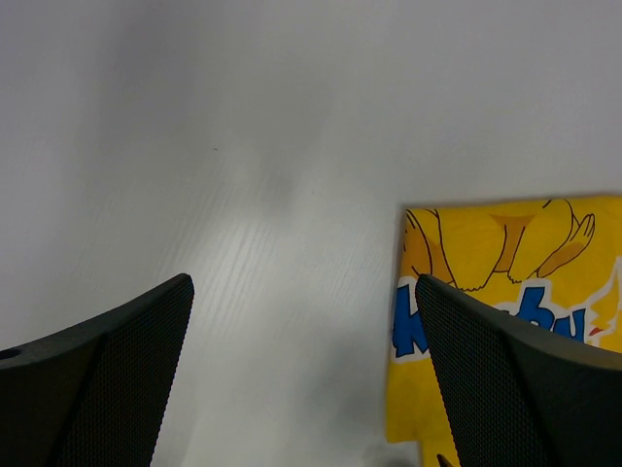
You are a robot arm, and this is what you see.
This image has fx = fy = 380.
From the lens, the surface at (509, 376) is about 8.2 centimetres away.
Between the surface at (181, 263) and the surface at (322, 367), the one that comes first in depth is the surface at (181, 263).
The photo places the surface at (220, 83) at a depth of 27.7 centimetres.
